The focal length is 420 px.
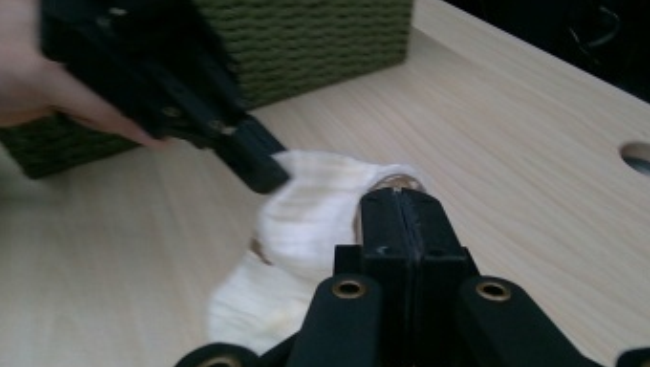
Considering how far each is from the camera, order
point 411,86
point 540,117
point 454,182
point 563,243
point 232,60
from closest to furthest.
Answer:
point 232,60 < point 563,243 < point 454,182 < point 540,117 < point 411,86

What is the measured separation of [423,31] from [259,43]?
238mm

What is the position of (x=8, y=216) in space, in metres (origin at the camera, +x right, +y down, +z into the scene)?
(-0.232, 0.025, 0.322)

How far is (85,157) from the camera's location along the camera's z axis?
14.08 inches

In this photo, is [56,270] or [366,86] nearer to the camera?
[56,270]

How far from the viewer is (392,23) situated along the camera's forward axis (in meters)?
0.43

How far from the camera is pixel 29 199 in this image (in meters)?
0.33

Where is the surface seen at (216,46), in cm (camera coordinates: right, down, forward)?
(-5.9, -7.5, 23.5)

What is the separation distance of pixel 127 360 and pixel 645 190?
0.38 meters

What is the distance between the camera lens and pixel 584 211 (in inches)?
11.69

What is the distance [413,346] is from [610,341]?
220 mm

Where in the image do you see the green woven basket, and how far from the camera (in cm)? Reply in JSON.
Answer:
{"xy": [314, 20], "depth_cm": 38.3}

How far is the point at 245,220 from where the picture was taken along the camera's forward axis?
30.6 centimetres

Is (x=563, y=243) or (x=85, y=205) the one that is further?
(x=85, y=205)

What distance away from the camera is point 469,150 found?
13.83 inches

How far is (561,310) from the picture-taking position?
243mm

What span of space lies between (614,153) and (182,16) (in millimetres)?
350

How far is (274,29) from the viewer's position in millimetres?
369
